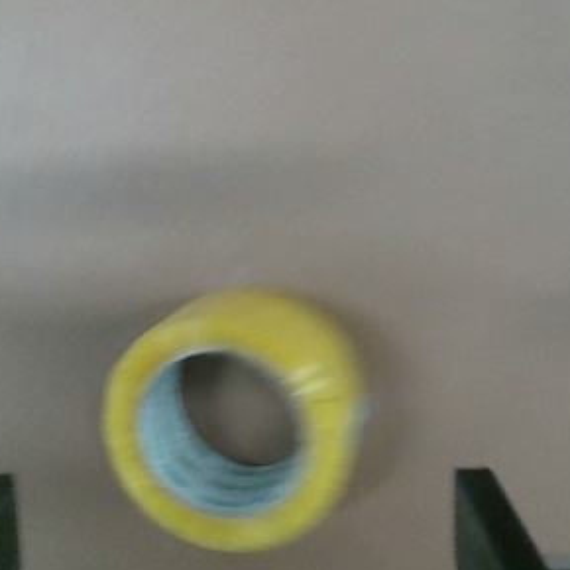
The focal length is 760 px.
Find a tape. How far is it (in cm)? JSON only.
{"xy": [221, 504], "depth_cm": 33.8}
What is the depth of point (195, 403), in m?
0.37
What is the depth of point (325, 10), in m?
0.35
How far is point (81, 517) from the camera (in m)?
0.40
